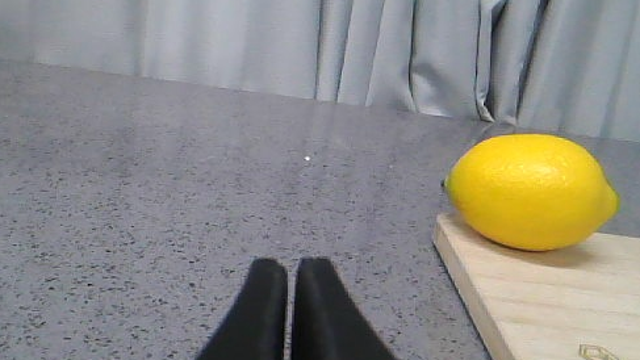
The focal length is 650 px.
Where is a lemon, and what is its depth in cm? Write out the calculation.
Location: (532, 192)
Opposite edges: (478, 230), (585, 150)
Size in pixels = sqrt((585 - 478)^2 + (230 - 150)^2) = 134 px
Physical size ≈ 7.5 cm
Depth = focal length * physical size / size in pixels = 650 * 7.5 / 134 = 36.4 cm
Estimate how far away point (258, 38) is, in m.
0.708
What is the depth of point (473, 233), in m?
0.393
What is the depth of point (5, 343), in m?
0.268
